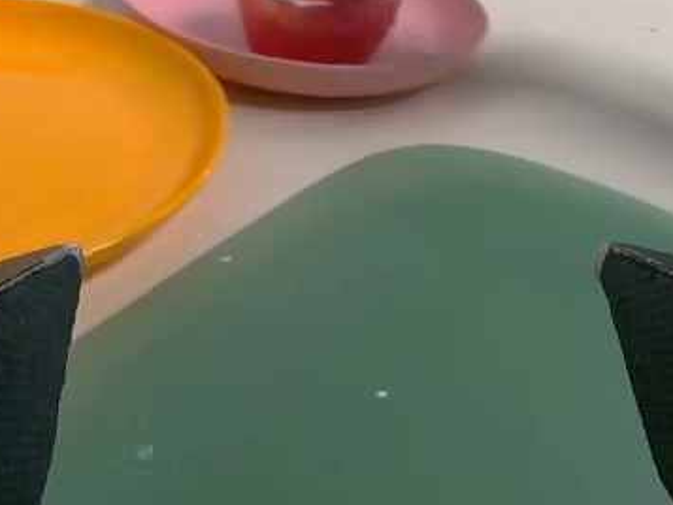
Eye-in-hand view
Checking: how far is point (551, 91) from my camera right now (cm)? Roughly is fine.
I'd estimate 38 cm.
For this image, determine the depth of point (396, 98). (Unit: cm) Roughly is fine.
It's 35 cm away.
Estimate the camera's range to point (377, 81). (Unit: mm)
Looks like 329 mm.
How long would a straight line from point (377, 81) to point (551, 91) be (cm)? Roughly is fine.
The distance is about 11 cm.
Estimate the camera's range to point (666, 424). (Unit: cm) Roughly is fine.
It's roughly 9 cm from the lens.
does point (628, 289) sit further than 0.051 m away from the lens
yes
